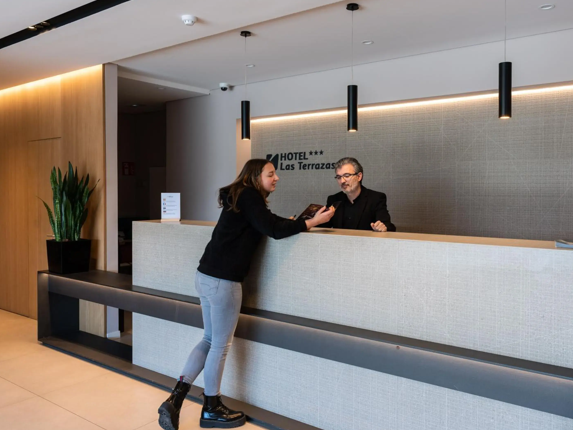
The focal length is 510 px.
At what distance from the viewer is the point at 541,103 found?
4391 mm

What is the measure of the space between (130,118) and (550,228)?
726 centimetres

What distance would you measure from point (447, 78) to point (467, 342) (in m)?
3.01

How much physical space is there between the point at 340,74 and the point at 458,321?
11.9 feet

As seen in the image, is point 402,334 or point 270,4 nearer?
point 402,334

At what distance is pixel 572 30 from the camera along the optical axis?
4082 millimetres

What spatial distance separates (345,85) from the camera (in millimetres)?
5453

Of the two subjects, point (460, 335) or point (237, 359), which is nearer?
point (460, 335)

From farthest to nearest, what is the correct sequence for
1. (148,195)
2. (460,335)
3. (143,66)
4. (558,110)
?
(148,195) → (143,66) → (558,110) → (460,335)

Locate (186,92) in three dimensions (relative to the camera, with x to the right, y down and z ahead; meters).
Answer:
(-1.31, -1.61, 6.74)

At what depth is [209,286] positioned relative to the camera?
3.02 meters

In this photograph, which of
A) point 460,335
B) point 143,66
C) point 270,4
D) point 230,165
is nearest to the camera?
point 460,335

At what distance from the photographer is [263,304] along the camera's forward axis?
10.8 feet

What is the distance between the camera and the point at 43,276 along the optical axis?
5.09 metres

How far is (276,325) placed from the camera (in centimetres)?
306

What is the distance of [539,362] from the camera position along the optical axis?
2240 mm

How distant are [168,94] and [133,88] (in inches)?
20.3

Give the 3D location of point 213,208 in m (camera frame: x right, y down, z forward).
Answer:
(-0.98, -0.09, 6.89)

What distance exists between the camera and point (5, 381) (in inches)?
157

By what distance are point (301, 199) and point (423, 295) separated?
11.6 ft

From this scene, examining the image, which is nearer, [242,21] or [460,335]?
[460,335]

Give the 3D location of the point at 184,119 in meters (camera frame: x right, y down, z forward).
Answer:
(-1.44, -1.35, 7.23)

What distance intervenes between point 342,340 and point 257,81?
424cm
